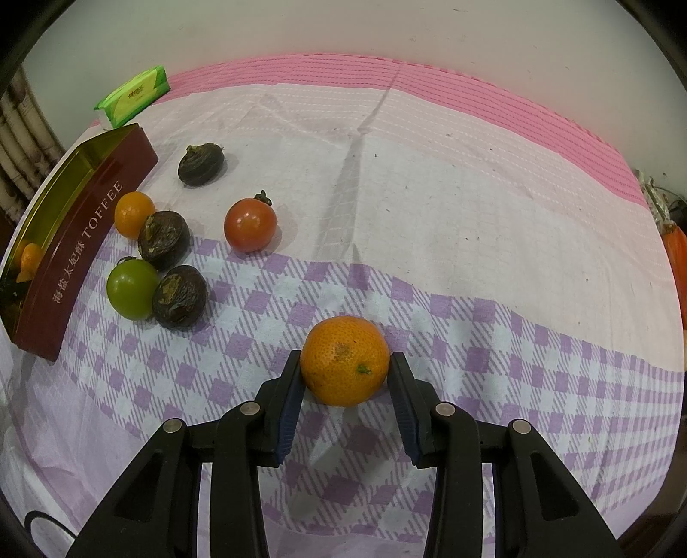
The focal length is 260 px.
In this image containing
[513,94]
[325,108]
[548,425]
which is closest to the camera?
[548,425]

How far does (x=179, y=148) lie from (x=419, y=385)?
0.294 metres

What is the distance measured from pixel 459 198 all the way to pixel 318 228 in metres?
0.104

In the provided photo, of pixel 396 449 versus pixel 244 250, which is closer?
pixel 396 449

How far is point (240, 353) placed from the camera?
0.421 feet

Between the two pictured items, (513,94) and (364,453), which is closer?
(364,453)

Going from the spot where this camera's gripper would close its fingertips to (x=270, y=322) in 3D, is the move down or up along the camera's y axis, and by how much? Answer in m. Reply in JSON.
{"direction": "up", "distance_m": 0.020}

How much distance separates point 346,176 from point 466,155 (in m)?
0.116

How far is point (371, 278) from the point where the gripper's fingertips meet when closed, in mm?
45

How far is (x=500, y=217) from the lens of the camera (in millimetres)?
167

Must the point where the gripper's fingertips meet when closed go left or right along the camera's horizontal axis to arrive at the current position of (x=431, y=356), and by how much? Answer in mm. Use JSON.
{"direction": "right", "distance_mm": 44}

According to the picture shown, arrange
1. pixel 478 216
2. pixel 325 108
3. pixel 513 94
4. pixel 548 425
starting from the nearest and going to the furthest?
pixel 548 425
pixel 478 216
pixel 325 108
pixel 513 94

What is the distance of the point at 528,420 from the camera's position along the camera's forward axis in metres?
0.112

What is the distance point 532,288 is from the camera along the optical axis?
0.144 meters

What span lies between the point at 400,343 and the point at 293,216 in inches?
4.02

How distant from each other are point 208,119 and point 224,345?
26.4cm

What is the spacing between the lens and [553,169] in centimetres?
20.2

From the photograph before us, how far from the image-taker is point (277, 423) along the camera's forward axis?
2.88 inches

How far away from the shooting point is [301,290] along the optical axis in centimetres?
14.3

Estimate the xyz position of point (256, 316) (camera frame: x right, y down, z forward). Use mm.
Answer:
(-47, 14, 137)

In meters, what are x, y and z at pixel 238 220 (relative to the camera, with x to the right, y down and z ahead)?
(-0.058, -0.038, 0.133)

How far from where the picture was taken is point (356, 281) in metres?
0.135

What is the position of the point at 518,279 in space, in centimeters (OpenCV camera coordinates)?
(11.4, -0.7, 14.7)

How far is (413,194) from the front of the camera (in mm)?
171

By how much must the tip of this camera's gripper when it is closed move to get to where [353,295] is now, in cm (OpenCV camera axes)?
(0.3, -3.4, 0.4)

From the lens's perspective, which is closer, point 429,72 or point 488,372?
point 488,372

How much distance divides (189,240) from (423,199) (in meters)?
0.162
